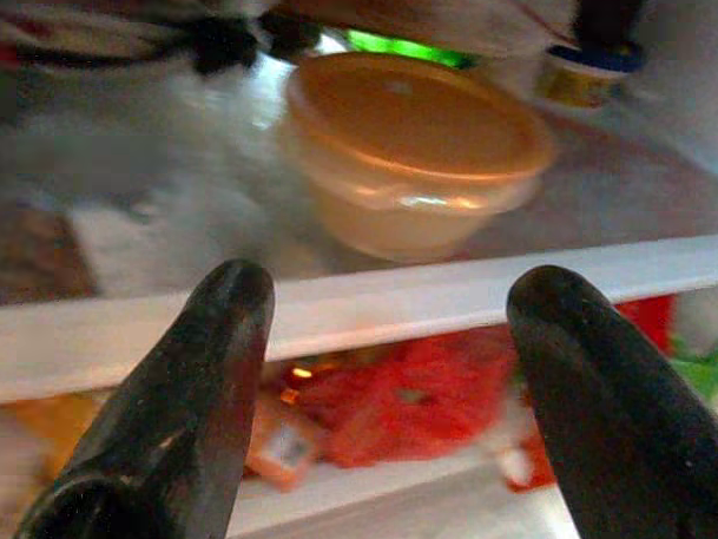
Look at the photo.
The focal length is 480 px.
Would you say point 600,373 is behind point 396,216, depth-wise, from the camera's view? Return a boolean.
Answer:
false
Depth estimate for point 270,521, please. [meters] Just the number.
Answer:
0.358
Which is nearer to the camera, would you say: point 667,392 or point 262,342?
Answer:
point 667,392
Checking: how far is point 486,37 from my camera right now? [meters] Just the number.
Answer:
0.307
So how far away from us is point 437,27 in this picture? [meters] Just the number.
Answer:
0.297
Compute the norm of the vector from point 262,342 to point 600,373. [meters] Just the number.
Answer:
0.060
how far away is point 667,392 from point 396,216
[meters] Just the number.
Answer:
0.160
